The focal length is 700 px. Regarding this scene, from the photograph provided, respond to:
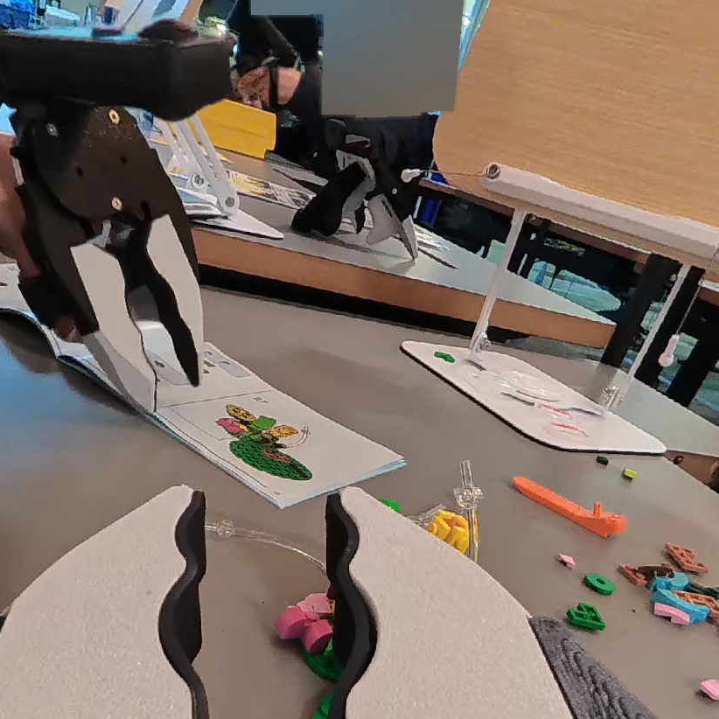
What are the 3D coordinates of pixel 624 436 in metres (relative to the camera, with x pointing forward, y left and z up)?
(0.649, -0.226, -0.079)

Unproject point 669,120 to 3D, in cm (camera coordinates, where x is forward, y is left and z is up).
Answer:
(63.7, -22.7, 16.3)

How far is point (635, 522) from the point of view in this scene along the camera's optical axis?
475 mm

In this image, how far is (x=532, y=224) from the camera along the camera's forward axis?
297.7cm

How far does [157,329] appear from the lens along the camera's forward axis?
1.774 ft

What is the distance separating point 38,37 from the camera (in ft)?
1.128

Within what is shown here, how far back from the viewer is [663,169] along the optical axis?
0.631 m

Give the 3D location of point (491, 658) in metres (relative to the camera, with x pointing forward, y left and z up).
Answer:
(0.084, -0.016, -0.038)

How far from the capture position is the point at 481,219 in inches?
131.79

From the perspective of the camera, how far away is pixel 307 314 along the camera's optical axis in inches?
29.26

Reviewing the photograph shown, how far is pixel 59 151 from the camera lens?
0.356 meters

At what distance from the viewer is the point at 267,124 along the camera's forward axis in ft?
6.389
